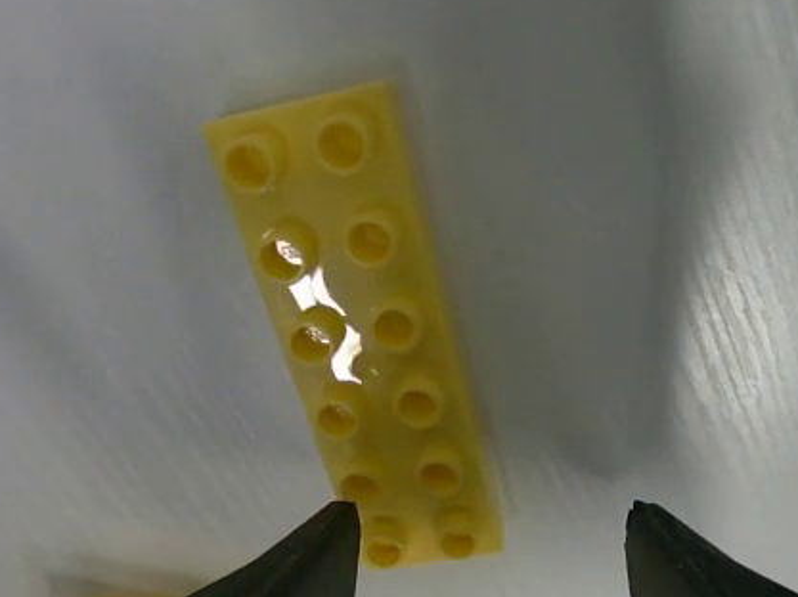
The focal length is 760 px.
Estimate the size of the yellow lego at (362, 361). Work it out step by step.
True span ≈ 9.2 cm
Edges: (296, 101), (413, 561)
Span in the image = √((413 - 296)² + (561 - 101)²) = 475 px
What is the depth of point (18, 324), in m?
0.150
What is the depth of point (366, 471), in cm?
14.7
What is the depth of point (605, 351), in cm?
14.6
